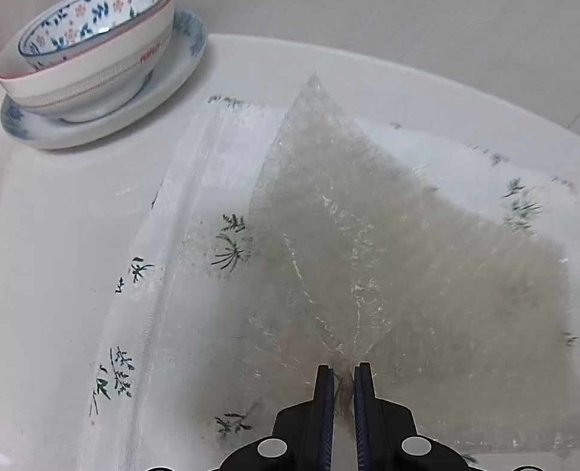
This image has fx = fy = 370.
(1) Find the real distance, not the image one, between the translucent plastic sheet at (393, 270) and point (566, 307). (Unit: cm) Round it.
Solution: 14
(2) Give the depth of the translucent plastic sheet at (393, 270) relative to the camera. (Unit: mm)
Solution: 210
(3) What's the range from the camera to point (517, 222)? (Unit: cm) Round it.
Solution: 23
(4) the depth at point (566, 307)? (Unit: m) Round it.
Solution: 0.20
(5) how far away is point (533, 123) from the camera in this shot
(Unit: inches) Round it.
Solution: 12
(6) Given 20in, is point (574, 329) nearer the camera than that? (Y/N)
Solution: Y
